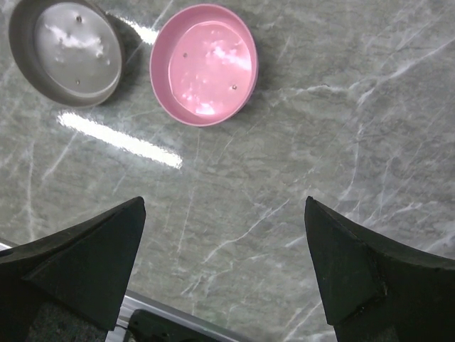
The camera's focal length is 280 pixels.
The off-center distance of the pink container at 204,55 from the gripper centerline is 2.5 centimeters left.
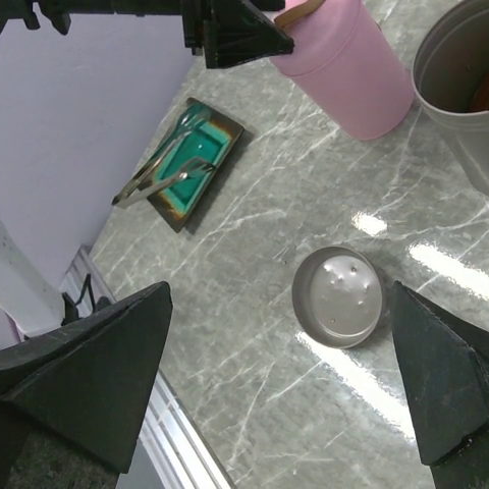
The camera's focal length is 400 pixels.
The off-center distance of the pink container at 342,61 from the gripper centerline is 5.2 centimeters right.
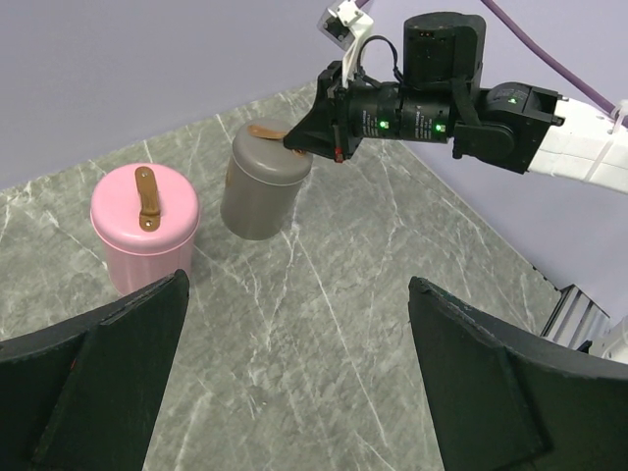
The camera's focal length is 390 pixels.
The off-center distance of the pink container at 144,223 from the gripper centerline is 16.5 centimeters left.
